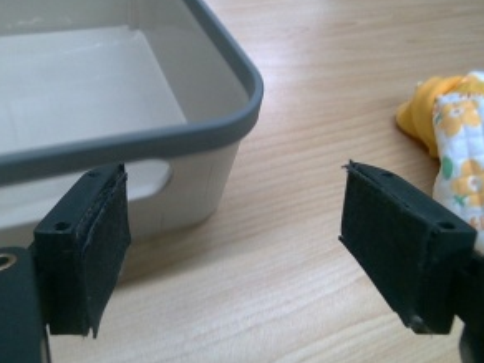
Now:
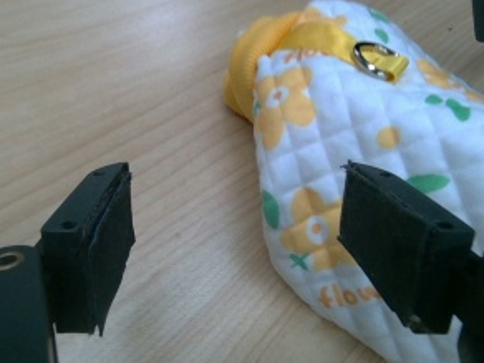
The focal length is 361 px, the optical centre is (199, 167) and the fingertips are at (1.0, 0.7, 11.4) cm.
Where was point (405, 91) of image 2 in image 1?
out of view
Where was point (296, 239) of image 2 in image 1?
[460, 186]
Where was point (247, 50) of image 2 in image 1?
[429, 91]
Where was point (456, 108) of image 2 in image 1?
out of view
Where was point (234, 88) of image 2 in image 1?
[414, 111]
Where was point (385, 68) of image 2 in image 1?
out of view
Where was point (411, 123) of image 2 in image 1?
out of view
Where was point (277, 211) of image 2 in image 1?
[452, 168]
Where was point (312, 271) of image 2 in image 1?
[467, 206]
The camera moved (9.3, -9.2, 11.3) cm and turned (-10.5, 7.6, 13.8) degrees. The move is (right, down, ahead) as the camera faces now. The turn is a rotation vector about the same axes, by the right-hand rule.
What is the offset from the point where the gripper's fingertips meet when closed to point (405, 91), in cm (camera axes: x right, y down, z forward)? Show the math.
Same point in image 1: out of view, so can't triangulate
Depth by eye ≈ 12.1 cm
Right of the camera = (x - centre x) * depth / focal length = (405 - 199) * 12.1 / 361 = 6.9 cm
Down from the camera = (y - centre y) * depth / focal length = (91 - 167) * 12.1 / 361 = -2.5 cm
Offset = (right, down, depth) - fingertips = (6.9, -2.5, 12.1) - (1.0, 0.7, 11.4) = (5.9, -3.2, 0.7) cm
Between the fingers? no
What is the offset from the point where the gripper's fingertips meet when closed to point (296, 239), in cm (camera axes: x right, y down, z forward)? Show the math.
Same point in image 1: (460, 186)
Lens distortion: small
Without the rotation = (460, 186) rotated by (10.5, -7.6, -13.8) degrees = (388, 67)
Shift in y = 67 - 239 = -172 px
Pixels from centre = 67 - 167 = -100 px
Depth = (focal length * move down - pixels from centre * move ahead) / shift = (361 * (-9.2) - (-100) * 11.3) / (-172) = (-3321.2 - (-1130)) / (-172) = -2191.2 / (-172) = 12.7 cm
Right of the camera = (x - centre x) * depth / focal length = (296 - 199) * 12.7 / 361 = 3.4 cm
Down from the camera = (y - centre y) * depth / focal length = (239 - 167) * 12.7 / 361 = 2.5 cm
Offset = (right, down, depth) - fingertips = (3.4, 2.5, 12.7) - (1.0, 0.7, 11.4) = (2.4, 1.8, 1.3) cm
Between the fingers? no
